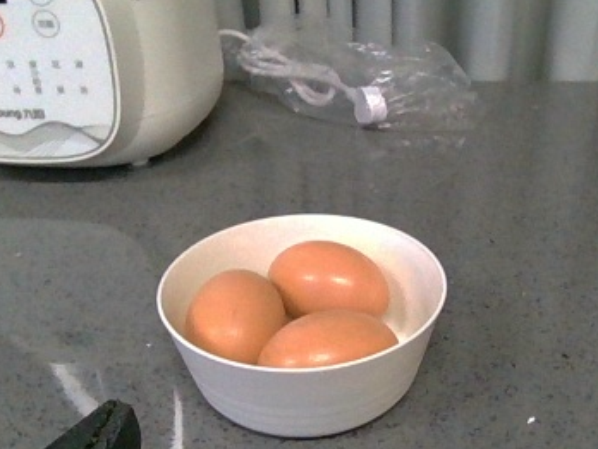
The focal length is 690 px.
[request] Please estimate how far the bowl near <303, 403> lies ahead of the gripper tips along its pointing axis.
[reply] 11.3 centimetres forward.
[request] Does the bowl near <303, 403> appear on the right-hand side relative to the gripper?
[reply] no
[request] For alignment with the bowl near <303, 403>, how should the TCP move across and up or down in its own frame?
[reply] 2.5 centimetres left, then 9.6 centimetres down.
